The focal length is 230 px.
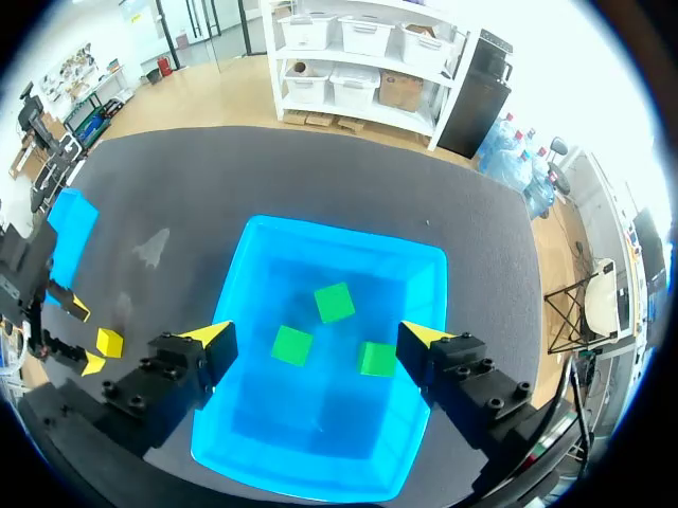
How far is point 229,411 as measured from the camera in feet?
0.528

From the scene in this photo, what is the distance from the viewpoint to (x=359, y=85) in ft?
3.427

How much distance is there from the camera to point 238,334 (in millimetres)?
183

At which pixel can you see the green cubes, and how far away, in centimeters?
[291,345], 17.0 centimeters

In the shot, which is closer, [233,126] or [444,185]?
[444,185]

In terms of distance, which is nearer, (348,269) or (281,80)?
(348,269)

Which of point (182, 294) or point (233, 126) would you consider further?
point (233, 126)

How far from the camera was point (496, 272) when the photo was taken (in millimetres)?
233

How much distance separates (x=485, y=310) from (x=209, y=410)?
1.007 feet

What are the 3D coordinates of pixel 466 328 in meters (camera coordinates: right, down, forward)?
(0.161, 0.094, 0.207)

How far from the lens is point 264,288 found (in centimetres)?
21.9

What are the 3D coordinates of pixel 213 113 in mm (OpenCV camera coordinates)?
(-954, -1137, 1487)

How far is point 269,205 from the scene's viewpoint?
0.270 m

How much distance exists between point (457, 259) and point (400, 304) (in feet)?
0.323

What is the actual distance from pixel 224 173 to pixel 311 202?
147 mm

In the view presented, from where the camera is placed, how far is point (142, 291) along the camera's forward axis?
0.728 ft

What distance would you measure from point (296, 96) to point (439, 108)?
0.995 metres

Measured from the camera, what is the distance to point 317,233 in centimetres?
17.4
